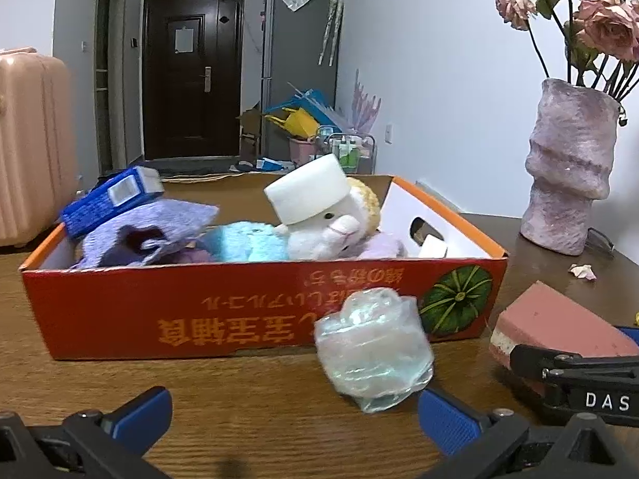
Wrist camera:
Q: On screen, relative to the white plush toy, is the orange cardboard box near [173, 309] up or down?
A: Down
Q: left or right: which way must the pink sponge block near [544, 319] shift to be centred horizontally in the frame?
A: Left
Q: Consider the orange cardboard box near [173, 309]. Is the pink sponge block near [544, 319] to its right or its left in the image?
A: Right
Q: Toward the pink sponge block near [544, 319] in the image: is the blue tissue pack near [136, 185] moved up or down?
A: Down
